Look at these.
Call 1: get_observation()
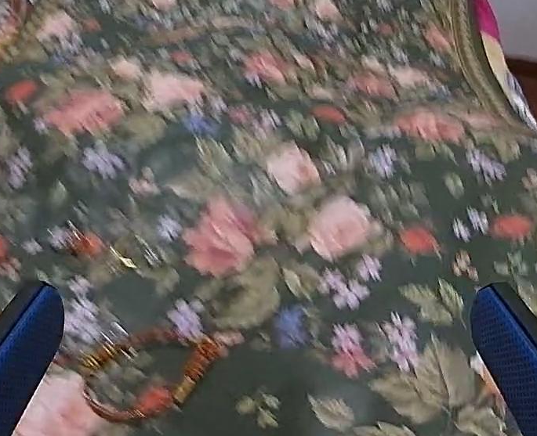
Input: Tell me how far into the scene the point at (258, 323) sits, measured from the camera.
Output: I'd estimate 22.7 cm.
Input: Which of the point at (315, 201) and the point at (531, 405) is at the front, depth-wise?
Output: That's the point at (531, 405).
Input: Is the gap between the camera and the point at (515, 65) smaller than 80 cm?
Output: no
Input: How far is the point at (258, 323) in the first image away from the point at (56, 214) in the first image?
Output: Close to 16.1 cm.
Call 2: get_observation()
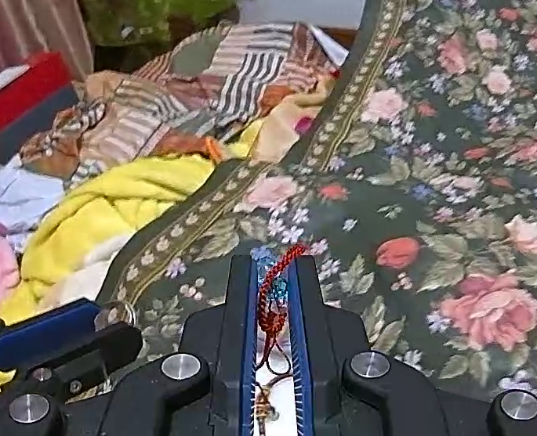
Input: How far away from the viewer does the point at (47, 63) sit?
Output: It's 107.8 cm away.
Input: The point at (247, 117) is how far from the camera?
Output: Roughly 95.5 cm from the viewpoint.
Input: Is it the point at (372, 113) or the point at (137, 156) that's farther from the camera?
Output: The point at (137, 156) lies farther out.
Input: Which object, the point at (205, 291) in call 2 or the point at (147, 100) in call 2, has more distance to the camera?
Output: The point at (147, 100) in call 2 is farther.
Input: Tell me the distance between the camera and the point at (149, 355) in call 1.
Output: 23.5 cm or so.
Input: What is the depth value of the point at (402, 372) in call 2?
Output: 8.0 cm or so.
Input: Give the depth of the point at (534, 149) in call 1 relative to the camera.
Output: The camera is 32.1 cm from the point at (534, 149) in call 1.
